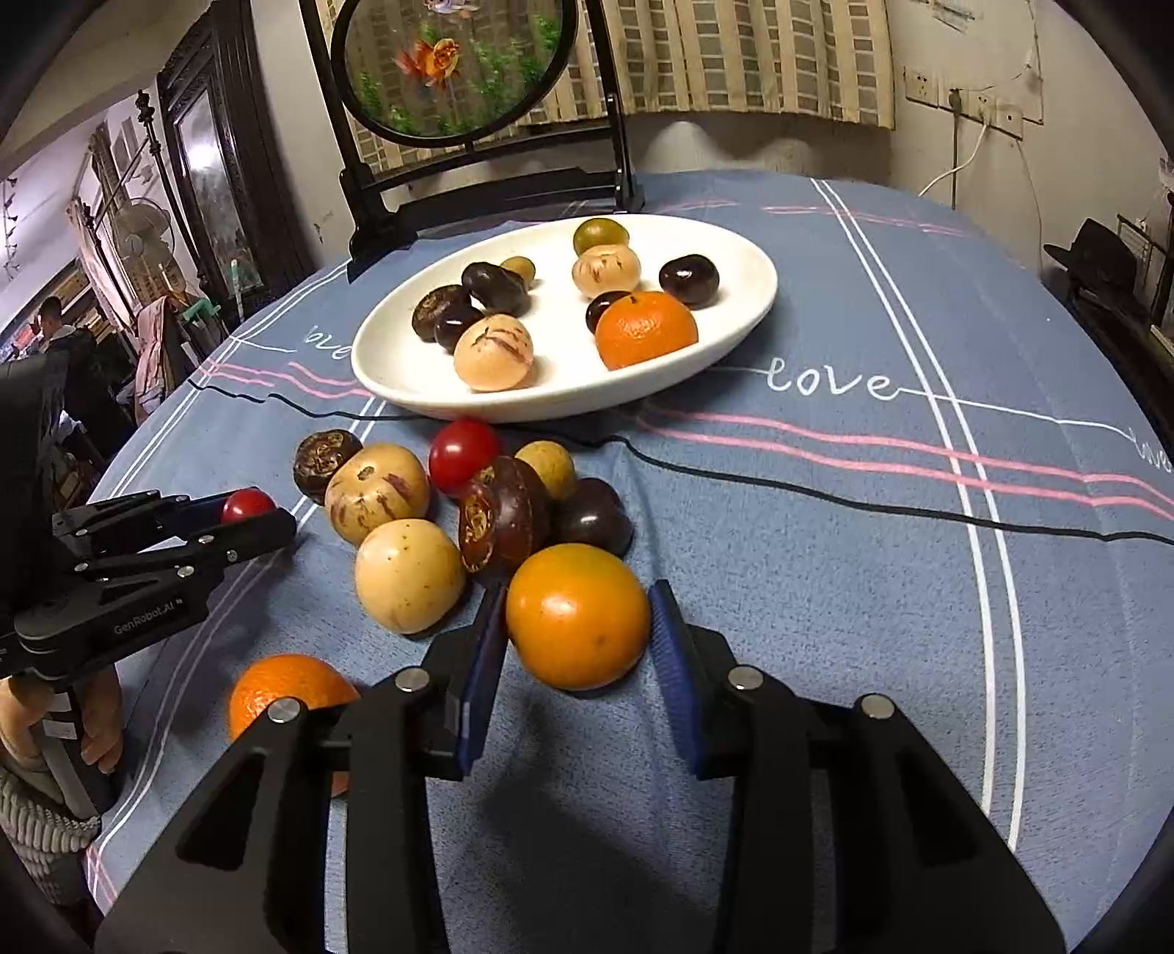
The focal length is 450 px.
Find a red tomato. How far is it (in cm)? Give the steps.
Position in the image: (467, 445)
Edges: (431, 481), (487, 424)
Span in pixels = √((487 - 431)² + (481 - 424)²) = 80 px
Physical span ≈ 3.2 cm
Depth = focal length · physical span / span in pixels = 450 · 3.2 / 80 = 18.0 cm
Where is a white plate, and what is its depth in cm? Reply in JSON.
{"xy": [409, 372], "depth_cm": 24.6}
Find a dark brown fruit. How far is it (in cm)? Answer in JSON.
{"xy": [323, 452], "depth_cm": 19.7}
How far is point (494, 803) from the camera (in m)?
0.098
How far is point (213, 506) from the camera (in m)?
0.166
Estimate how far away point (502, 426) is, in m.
0.204
